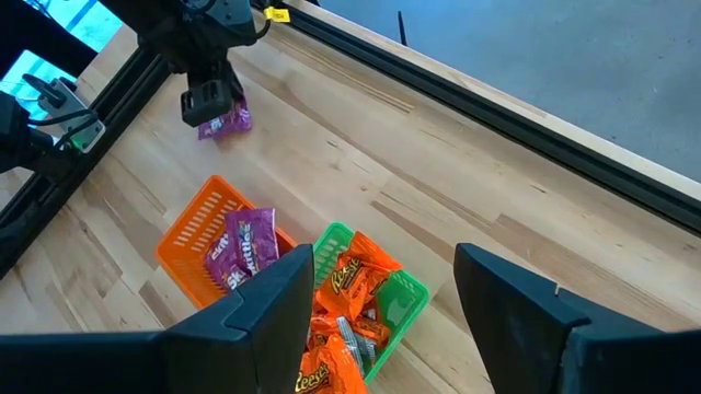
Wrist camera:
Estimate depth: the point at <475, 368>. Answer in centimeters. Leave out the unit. 32.0
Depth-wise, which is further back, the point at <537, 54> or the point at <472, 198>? point at <537, 54>
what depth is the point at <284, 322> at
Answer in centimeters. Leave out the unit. 7.4
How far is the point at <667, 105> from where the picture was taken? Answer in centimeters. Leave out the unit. 112.8
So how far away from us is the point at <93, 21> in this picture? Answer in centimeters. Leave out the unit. 213.8
